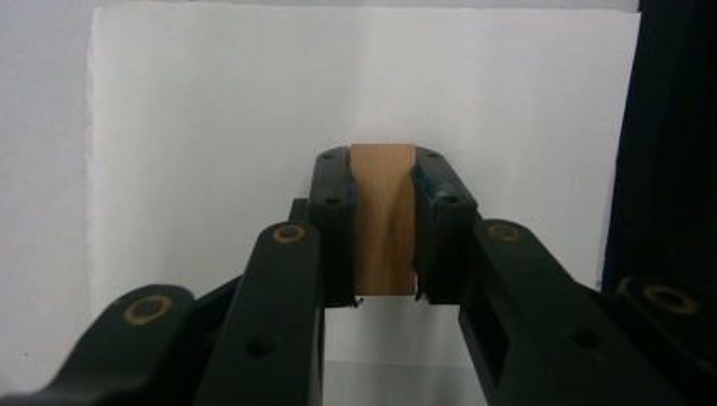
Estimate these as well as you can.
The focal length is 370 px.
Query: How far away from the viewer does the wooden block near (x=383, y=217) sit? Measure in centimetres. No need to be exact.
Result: The depth is 9 centimetres.
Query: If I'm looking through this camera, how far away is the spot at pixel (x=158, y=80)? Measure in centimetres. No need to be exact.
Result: It's roughly 11 centimetres from the lens.
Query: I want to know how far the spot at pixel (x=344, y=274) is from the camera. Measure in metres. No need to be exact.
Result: 0.07 metres, roughly.
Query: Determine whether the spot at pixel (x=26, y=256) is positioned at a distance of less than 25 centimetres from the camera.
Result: Yes
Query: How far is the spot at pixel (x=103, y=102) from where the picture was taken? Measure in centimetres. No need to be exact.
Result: Estimated at 11 centimetres.
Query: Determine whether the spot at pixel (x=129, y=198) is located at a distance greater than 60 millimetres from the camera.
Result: Yes
